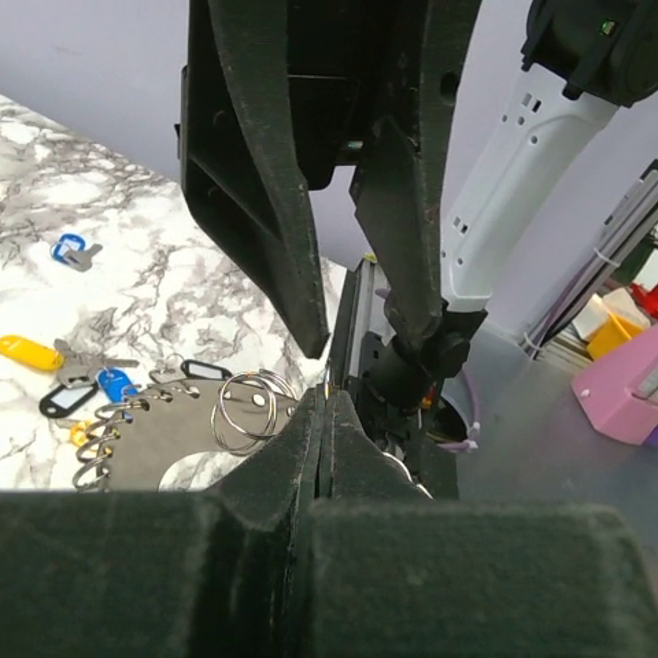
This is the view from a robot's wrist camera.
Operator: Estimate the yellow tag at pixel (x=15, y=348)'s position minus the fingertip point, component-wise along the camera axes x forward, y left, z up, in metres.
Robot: (0.247, 0.243, 0.009)
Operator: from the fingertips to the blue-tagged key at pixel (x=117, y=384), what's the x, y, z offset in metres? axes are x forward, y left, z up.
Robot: (0.267, 0.175, -0.019)
